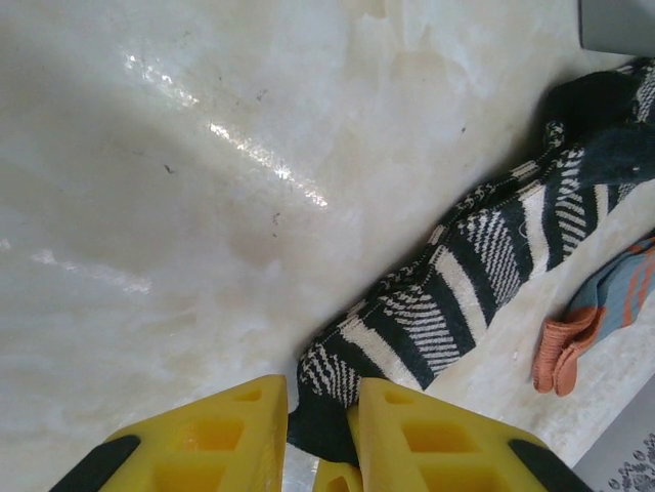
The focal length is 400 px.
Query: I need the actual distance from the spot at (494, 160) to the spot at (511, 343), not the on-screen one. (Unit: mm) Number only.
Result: 150
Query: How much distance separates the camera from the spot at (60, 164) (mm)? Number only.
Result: 90
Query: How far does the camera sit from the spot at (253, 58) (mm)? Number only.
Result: 101
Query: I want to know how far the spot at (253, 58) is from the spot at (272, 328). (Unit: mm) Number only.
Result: 90
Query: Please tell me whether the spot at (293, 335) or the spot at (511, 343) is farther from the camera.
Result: spot at (511, 343)
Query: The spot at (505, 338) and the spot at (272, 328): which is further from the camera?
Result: spot at (505, 338)
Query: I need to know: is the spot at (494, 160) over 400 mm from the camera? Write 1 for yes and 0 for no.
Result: 0
